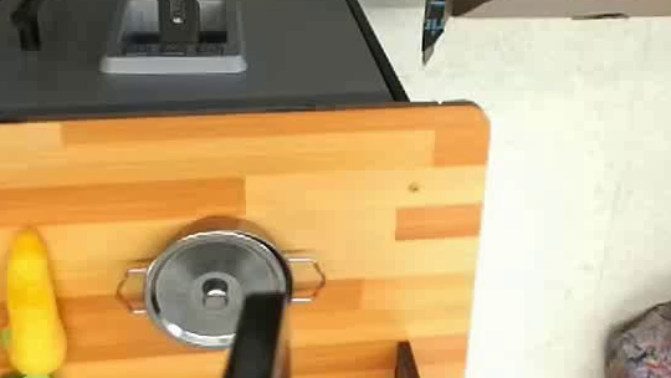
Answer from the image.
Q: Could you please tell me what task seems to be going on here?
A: Possibly reaching toward the lidded pot.
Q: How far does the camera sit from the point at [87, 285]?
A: Looks like 65.9 cm.
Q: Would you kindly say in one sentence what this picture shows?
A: It shows a view from above of a lidded metal pot and a yellow object on a wooden surface, with dark gripper fingers at the bottom edge.
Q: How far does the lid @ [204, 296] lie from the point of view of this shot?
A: The lid @ [204, 296] sits about 63.5 cm away.
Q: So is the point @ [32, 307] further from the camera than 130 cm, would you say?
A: no
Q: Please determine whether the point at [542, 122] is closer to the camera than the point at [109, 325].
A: no
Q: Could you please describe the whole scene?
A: A small metal pot with a lid and two side handles sits on a striped wooden surface, with a yellow, elongated object to its left. Dark gripper fingers reach in from the bottom edge, and a dark grey surface with a grey fixture lies beyond the wood. The pale floor is visible on the right, with part of a cardboard-coloured object at the top and a crumpled-looking bundle near the lower corner.
